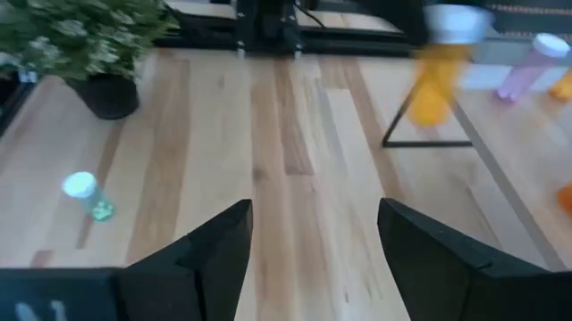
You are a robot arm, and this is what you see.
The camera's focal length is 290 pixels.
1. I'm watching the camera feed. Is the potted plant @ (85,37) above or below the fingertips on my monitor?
above
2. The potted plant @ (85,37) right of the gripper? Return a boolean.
false
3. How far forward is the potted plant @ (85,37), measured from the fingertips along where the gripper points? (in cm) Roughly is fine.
around 21 centimeters
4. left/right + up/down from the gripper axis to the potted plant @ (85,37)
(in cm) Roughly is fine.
left 21 centimeters and up 7 centimeters
